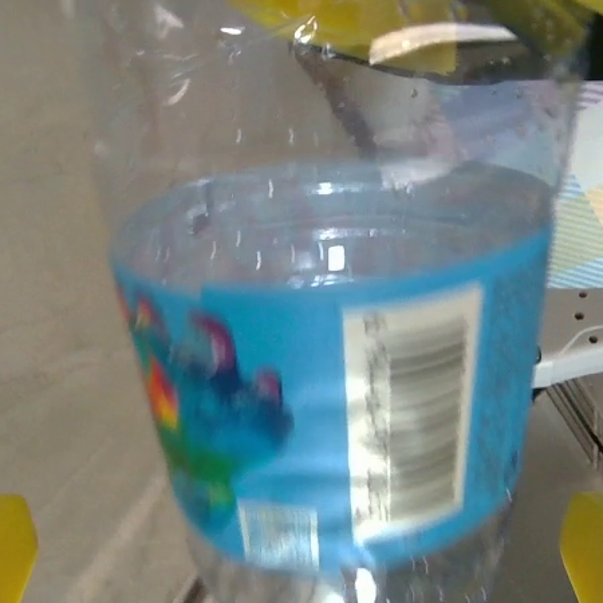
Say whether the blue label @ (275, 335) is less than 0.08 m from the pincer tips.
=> Yes.
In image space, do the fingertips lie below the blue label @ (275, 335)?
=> Yes.
